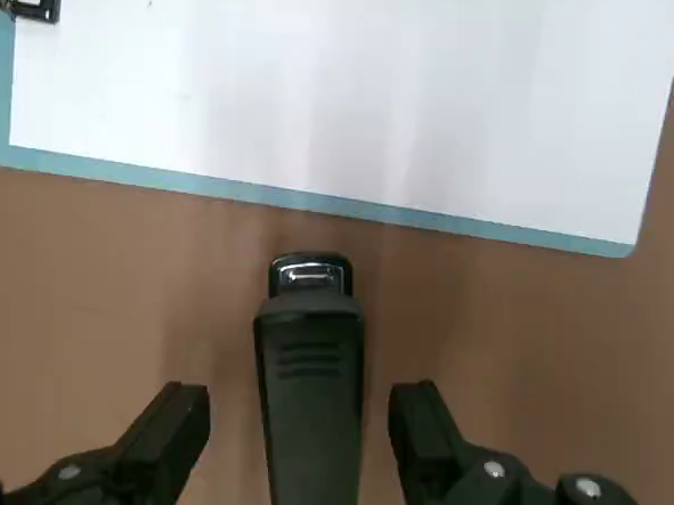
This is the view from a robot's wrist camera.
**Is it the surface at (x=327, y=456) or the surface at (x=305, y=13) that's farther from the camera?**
surface at (x=305, y=13)

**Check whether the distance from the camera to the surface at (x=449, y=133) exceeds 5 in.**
Yes

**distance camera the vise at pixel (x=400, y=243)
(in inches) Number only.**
Vise not visible

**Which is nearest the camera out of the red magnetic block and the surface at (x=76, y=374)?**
Not in frame

